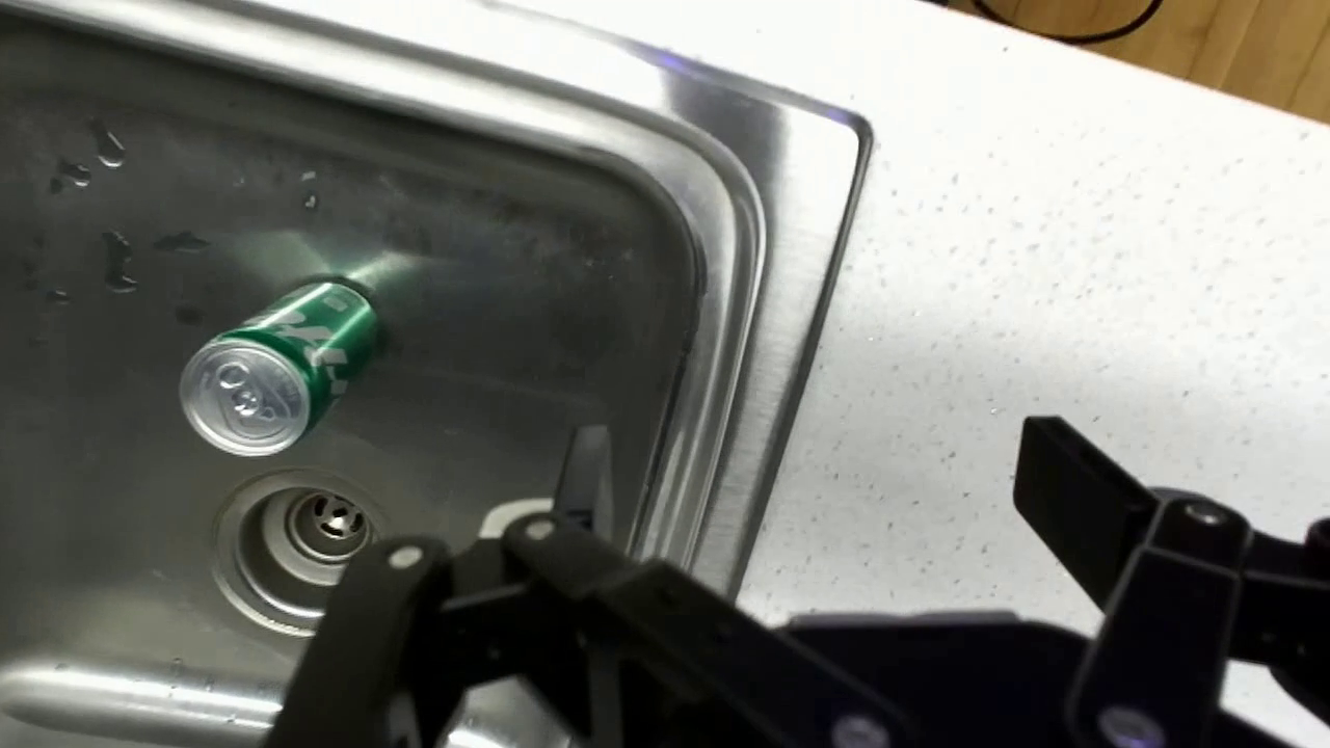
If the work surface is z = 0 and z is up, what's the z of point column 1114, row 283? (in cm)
It's 0.0 centimetres up.
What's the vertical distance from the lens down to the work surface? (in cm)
It's 29.8 centimetres up.
